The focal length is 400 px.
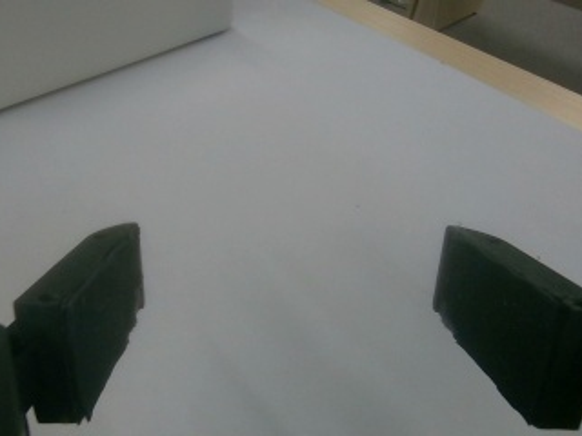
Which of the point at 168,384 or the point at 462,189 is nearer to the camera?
the point at 168,384

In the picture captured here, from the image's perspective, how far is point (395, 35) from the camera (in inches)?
17.72

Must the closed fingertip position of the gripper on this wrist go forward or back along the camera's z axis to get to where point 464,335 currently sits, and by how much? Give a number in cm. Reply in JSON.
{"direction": "back", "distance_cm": 2.1}

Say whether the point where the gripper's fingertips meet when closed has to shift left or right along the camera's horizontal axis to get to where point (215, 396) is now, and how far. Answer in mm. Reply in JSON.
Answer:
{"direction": "left", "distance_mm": 33}

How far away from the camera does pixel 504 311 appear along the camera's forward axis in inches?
3.15

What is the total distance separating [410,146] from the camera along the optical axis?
1.007ft

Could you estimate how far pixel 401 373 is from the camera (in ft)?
0.654

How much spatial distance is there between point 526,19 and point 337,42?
207.6 cm

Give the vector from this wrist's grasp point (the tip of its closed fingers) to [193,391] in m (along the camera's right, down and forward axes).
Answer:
(-0.044, 0.076, 0.071)

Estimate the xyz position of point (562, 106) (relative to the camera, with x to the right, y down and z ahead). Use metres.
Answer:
(0.247, -0.102, 0.385)

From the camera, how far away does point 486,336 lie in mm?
85

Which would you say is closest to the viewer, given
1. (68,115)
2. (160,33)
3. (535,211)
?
(535,211)

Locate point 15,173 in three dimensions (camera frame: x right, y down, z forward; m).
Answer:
(-0.193, -0.031, 0.258)

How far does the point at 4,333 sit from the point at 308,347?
0.161 metres

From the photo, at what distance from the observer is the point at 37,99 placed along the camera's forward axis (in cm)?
31.1

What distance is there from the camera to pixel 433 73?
0.371 m

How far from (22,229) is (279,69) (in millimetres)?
248

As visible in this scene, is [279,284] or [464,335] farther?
[279,284]

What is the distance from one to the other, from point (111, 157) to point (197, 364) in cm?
16.6

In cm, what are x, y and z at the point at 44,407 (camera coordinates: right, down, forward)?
(-4.2, 3.3, 6.4)

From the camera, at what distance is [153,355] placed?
0.192 metres

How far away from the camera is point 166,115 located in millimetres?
309

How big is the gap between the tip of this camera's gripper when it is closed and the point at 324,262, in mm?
127

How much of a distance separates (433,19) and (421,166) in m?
1.895

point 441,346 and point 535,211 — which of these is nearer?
point 441,346

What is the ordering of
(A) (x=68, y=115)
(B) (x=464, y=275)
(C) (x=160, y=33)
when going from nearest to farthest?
(B) (x=464, y=275) → (A) (x=68, y=115) → (C) (x=160, y=33)

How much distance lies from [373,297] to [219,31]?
0.313 metres
